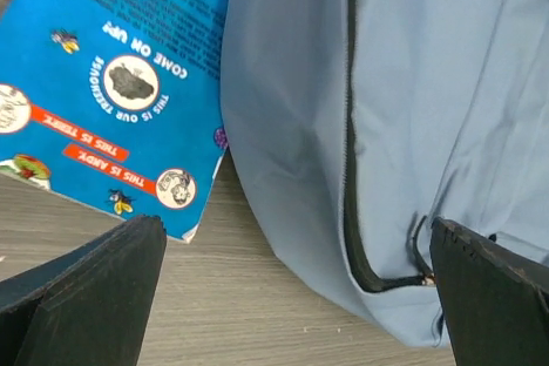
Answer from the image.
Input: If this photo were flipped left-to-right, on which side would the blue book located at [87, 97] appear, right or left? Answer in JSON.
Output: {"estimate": "right"}
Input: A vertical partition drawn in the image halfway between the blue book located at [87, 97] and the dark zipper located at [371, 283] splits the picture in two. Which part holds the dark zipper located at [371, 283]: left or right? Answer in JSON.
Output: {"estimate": "right"}
